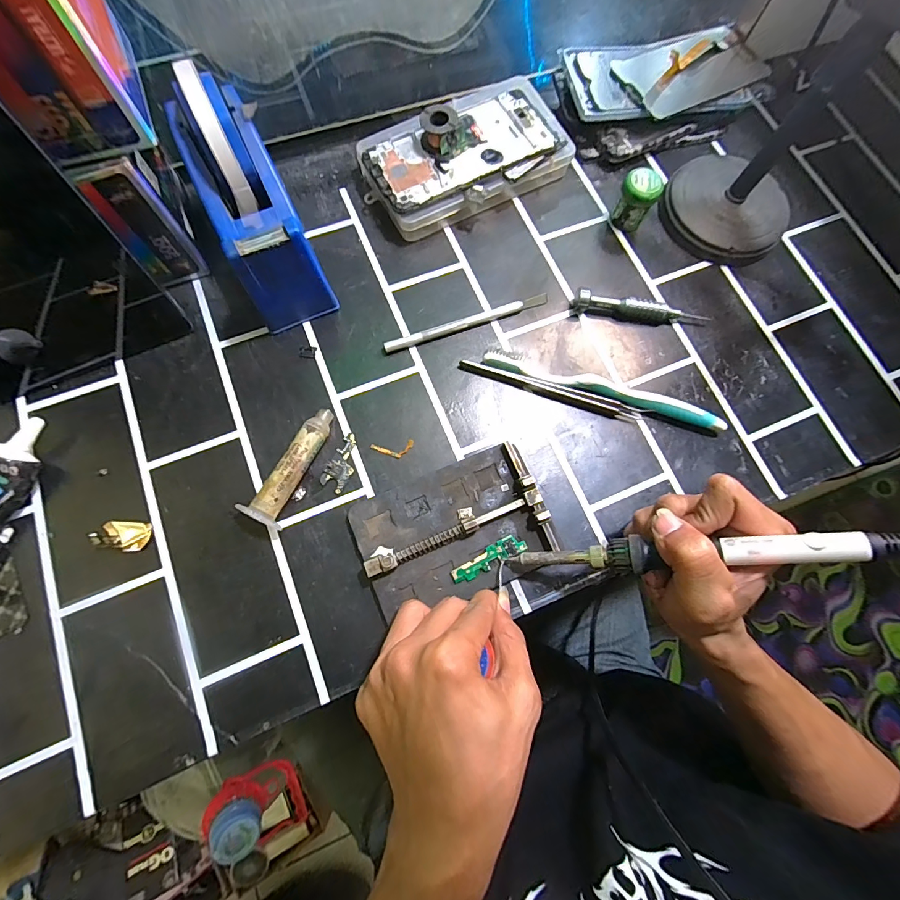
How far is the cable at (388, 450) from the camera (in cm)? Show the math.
Opposite edges: (370, 448), (413, 443)
True span across the view ≈ 3.2 cm
Span in pixels = √((413 - 370)² + (448 - 443)²) = 43 px
Focal length ≈ 400 px
Distance = focal length · true span / span in pixels = 400 · 3.2 / 43 = 29.8 cm
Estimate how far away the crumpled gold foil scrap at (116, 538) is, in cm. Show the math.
Opposite edges: (87, 535), (152, 538)
True span across the view ≈ 4.3 cm
Span in pixels = √((152 - 87)² + (538 - 535)²) = 65 px
Distance = focal length · true span / span in pixels = 400 · 4.3 / 65 = 26.5 cm
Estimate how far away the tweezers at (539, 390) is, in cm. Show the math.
Opposite edges: (459, 363), (638, 417)
True span across the view ≈ 14.4 cm
Span in pixels = √((638 - 459)² + (417 - 363)²) = 187 px
Distance = focal length · true span / span in pixels = 400 · 14.4 / 187 = 30.8 cm
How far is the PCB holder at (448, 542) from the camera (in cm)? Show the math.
Opposite edges: (362, 569), (541, 493)
True span across the view ≈ 13.1 cm
Span in pixels = √((541 - 362)² + (569 - 493)²) = 194 px
Distance = focal length · true span / span in pixels = 400 · 13.1 / 194 = 27.0 cm
